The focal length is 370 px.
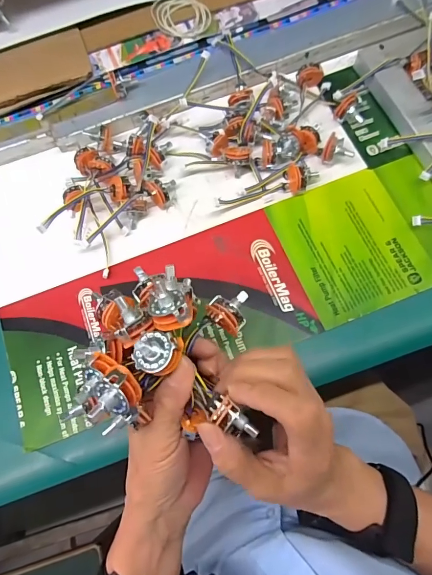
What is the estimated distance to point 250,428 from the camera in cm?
22.3

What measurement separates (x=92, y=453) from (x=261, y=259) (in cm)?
22.7

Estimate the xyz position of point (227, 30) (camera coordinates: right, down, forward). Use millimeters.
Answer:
(13, -288, 414)

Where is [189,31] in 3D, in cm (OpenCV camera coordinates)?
(-3.0, -28.4, 41.1)

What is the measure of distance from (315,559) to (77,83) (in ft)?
1.61

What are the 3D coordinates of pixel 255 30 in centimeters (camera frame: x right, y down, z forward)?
(4.4, -28.9, 41.6)

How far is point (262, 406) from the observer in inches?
8.09

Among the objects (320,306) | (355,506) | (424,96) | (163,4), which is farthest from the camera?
(163,4)

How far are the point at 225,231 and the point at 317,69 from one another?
0.20 meters

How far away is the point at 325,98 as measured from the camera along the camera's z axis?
40.8 centimetres

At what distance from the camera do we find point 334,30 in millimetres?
406

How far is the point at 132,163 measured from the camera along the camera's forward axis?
0.38 meters

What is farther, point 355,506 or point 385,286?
point 385,286

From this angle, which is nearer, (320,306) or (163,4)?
(320,306)

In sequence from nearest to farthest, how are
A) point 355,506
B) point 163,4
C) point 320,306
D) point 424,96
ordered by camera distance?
point 355,506 → point 320,306 → point 424,96 → point 163,4

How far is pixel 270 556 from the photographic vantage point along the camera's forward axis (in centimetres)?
28.5

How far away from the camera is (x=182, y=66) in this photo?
1.346 ft

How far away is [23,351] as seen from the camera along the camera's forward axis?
0.34 metres

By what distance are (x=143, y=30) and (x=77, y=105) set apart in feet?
0.38

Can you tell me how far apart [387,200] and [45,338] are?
356mm

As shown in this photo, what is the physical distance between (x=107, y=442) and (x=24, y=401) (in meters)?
0.09

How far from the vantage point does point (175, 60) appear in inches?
16.19

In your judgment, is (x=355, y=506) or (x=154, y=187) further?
(x=154, y=187)
